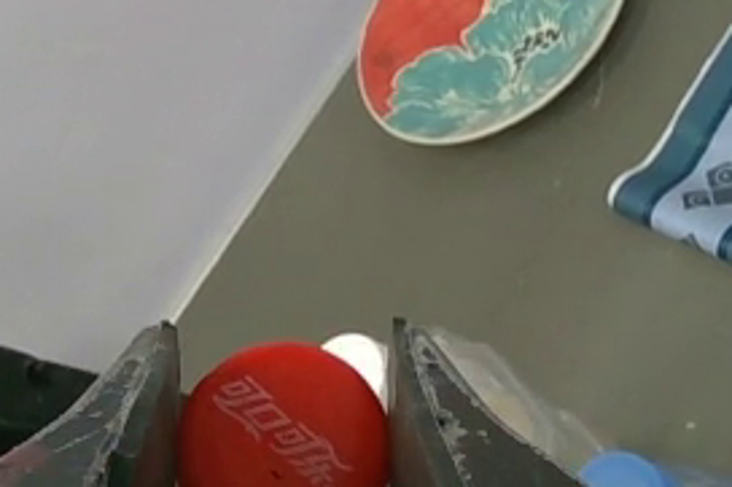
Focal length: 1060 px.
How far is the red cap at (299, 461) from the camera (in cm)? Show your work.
True span ≈ 1.9 cm
Opposite edges: (178, 461), (388, 461)
Apparent span = 388 − 178 = 210 px
Distance = focal length × true span ÷ apparent span = 1060 × 1.9 ÷ 210 = 9.6 cm
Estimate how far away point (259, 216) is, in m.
0.833
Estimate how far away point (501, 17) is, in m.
0.751
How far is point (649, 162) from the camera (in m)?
0.620
